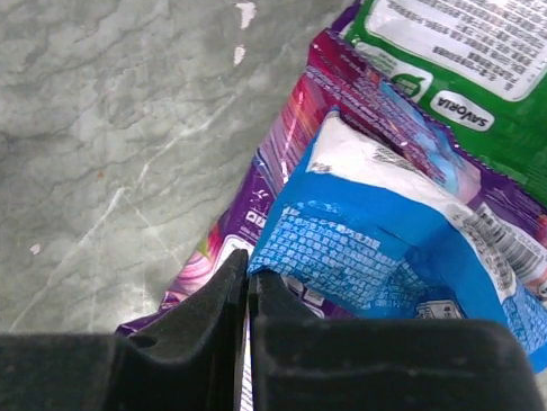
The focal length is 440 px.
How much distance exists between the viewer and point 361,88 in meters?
0.143

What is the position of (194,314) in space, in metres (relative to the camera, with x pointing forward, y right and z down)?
(0.090, -0.016, 0.022)

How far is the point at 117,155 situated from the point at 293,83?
0.078 metres

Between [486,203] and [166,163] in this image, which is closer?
[486,203]

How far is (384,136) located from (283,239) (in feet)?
0.154

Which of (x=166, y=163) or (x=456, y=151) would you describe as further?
(x=166, y=163)

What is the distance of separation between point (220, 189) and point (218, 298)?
91mm

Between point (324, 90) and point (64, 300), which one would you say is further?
point (64, 300)

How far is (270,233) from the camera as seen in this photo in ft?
0.433

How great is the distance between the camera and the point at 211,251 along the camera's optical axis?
0.595 feet

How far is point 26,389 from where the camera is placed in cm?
3.1

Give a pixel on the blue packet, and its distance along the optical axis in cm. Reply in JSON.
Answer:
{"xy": [395, 250], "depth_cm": 13.0}

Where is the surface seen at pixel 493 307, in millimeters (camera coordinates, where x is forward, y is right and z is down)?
(132, 66, 31)

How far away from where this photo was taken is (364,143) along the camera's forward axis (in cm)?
13.4

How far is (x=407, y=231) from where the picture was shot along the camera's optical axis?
0.422ft

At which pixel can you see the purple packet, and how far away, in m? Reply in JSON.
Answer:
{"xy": [281, 154], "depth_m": 0.149}

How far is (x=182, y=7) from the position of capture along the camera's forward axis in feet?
0.559

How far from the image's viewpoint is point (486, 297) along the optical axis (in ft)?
0.433

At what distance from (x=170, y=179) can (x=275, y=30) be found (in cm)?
7.3
